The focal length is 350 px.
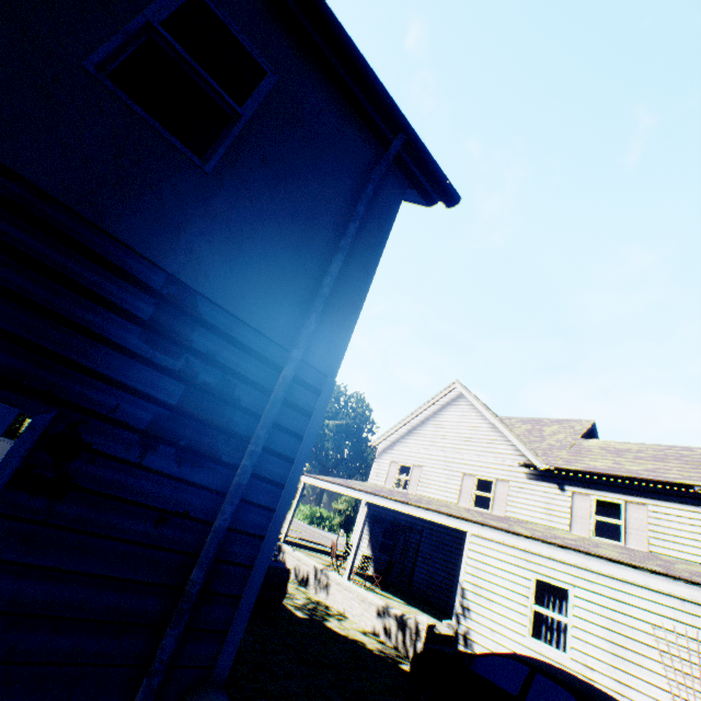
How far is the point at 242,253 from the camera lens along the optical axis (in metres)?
3.26

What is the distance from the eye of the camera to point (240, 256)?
3238mm

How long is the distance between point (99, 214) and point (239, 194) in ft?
3.89

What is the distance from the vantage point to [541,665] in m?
6.11

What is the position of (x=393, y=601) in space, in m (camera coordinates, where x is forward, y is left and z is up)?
(13.48, -1.66, -9.67)

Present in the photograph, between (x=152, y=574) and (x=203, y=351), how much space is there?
1670mm

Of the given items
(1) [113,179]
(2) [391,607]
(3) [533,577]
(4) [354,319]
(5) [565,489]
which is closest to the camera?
(1) [113,179]

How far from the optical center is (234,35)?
3445mm

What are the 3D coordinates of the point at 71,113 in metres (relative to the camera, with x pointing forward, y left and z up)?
(2.49, 1.98, 1.69)

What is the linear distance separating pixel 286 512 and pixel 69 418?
1.89 metres

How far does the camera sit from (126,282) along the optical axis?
261 centimetres

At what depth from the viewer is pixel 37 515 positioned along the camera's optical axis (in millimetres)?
2160

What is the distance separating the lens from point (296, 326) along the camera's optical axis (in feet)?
11.7

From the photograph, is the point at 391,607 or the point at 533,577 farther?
the point at 391,607

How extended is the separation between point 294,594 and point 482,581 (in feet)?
19.8

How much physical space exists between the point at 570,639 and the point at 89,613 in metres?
11.0

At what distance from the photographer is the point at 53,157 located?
7.86 ft

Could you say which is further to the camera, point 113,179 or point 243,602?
point 243,602

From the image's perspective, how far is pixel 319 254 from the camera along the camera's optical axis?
387cm

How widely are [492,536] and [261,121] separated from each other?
40.3 ft

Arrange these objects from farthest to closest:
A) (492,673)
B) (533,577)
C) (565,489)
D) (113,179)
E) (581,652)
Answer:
1. (565,489)
2. (533,577)
3. (581,652)
4. (492,673)
5. (113,179)

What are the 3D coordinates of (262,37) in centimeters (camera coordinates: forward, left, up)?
(366, 92, 327)

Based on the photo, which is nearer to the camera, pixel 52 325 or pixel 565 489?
pixel 52 325
